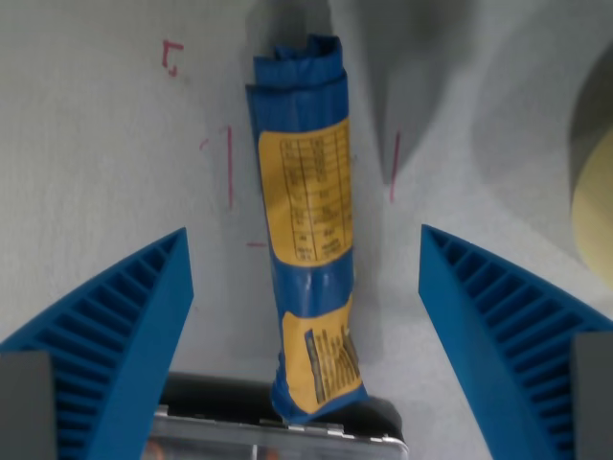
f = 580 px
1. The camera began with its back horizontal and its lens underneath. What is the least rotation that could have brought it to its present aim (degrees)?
24°.
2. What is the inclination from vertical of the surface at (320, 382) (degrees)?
81°.
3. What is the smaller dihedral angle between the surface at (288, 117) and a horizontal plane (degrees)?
26°.
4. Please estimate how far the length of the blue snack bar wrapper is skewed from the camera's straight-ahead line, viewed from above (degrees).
4°.
